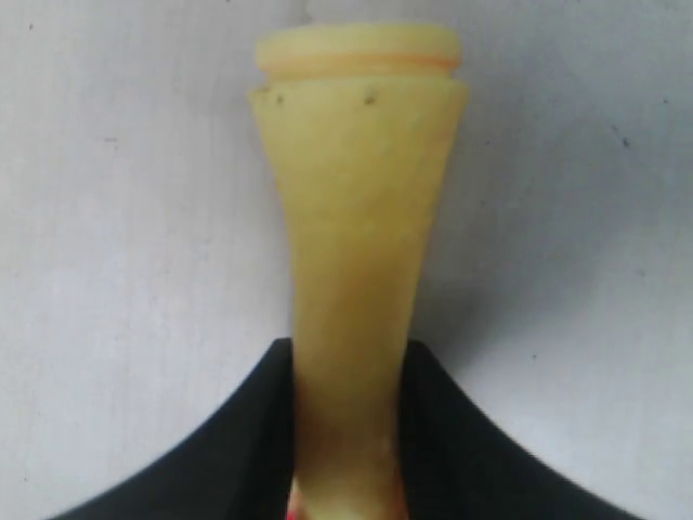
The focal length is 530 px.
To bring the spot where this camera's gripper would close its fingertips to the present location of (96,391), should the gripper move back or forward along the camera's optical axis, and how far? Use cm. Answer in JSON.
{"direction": "forward", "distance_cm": 2.1}

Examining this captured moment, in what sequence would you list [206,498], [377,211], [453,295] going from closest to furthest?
[206,498], [377,211], [453,295]

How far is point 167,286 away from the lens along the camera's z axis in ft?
0.44

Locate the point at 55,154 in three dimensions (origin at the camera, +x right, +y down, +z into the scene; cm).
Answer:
(-7.3, -2.0, 13.5)

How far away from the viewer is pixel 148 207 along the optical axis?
0.13 m

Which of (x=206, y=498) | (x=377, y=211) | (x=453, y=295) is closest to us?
(x=206, y=498)

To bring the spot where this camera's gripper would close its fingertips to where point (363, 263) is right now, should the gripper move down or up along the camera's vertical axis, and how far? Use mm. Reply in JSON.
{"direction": "up", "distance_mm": 27}

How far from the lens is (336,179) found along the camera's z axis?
89 millimetres

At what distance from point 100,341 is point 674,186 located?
139mm

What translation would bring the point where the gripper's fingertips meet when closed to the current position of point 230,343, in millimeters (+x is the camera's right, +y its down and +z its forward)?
(-30, -5, 13)

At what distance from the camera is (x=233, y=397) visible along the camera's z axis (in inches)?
3.56

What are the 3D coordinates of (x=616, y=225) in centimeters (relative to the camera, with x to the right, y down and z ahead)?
(5.7, -0.2, 11.3)

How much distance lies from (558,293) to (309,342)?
0.06m

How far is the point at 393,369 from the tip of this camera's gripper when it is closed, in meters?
0.02

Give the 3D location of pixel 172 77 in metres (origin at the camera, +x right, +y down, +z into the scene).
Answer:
(-0.041, -0.037, 0.127)

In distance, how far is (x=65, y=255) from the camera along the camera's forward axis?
0.452 feet

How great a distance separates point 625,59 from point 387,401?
84 millimetres

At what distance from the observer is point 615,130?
0.11m

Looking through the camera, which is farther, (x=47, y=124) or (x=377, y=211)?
(x=47, y=124)

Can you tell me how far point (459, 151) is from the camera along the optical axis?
117 millimetres

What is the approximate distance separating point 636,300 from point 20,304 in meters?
0.15

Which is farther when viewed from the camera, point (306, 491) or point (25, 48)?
point (25, 48)

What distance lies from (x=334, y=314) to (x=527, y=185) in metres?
0.05

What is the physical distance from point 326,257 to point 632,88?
0.237ft

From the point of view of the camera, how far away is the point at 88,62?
131mm

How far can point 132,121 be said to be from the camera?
0.428 ft

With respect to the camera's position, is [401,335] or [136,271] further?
[136,271]
